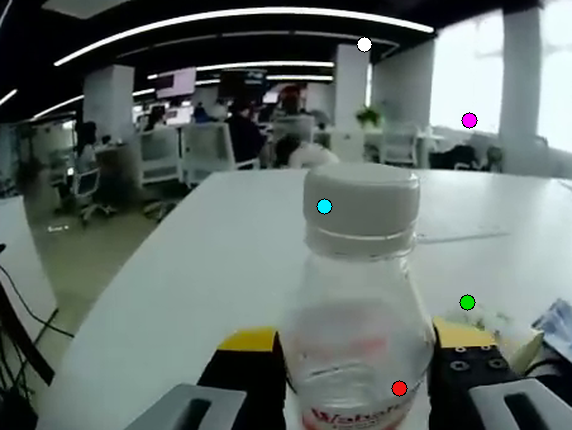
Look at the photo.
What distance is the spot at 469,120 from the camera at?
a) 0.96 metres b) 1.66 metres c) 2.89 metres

c)

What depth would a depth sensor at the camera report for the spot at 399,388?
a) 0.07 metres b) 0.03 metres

a)

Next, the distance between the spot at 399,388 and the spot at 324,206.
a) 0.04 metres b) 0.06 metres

b)

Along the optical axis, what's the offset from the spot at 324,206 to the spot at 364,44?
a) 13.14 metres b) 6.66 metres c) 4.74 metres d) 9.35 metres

c)

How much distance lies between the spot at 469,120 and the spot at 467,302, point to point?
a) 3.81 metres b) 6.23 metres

a)

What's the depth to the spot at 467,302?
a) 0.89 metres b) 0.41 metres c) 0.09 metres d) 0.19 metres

d)

